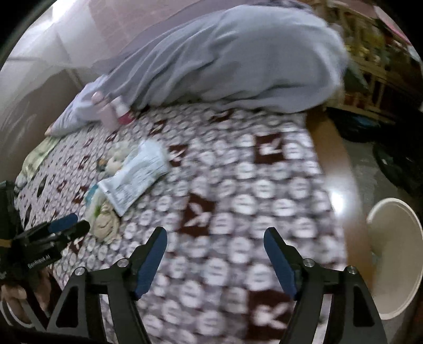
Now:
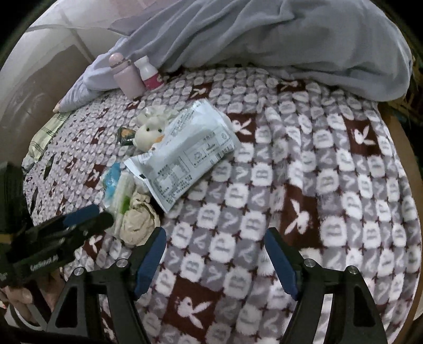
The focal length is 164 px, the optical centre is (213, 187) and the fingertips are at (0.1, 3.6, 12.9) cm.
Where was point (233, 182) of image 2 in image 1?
[163, 195]
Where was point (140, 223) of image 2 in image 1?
[105, 223]
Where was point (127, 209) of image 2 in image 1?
[98, 214]
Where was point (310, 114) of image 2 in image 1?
[228, 138]
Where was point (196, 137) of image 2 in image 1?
[139, 165]
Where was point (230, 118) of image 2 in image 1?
[170, 149]
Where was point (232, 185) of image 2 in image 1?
[162, 197]
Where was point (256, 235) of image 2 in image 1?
[171, 228]
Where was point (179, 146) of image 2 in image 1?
[128, 172]
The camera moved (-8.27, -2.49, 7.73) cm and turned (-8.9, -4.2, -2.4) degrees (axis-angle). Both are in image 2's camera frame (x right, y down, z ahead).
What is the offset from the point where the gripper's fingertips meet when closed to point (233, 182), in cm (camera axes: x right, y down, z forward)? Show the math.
Same point in image 1: (163, 195)
Lens distortion: small
Corrected for the turn = (163, 195) rotated by (8.9, 4.2, 2.4) degrees = (176, 168)
Shift in x = 176 - 233 = -57 px
Pixels from centre = 176 - 213 = -37 px
Depth = (focal length × move right - pixels from centre × move ahead) / shift = (164 × (-8.27) - (-37) × 7.73) / (-57) = (-1356.28 - (-286.01)) / (-57) = -1070.27 / (-57) = 18.8 cm
Right of the camera = (x - centre x) × depth / focal length = (233 - 213) × 18.8 / 164 = 2.3 cm
Down from the camera = (y - centre y) × depth / focal length = (182 - 187) × 18.8 / 164 = -0.6 cm
From the fingertips = (right, down, depth) - fingertips = (2.3, -0.6, 18.8) - (0.1, 3.6, 12.9) = (2.2, -4.2, 5.9) cm
Would the fingertips close on that exact spot? no
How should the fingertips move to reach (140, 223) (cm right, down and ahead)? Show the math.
Same point in image 1: (105, 223)
Lens distortion: too large to triangulate
Depth ≈ 16.4 cm
Right of the camera ≈ -8.0 cm
Down from the camera ≈ 4.0 cm
From the fingertips = (right, down, depth) - fingertips = (-8.0, 4.0, 16.4) - (0.1, 3.6, 12.9) = (-8.1, 0.4, 3.5) cm
Would the fingertips close on that exact spot? no
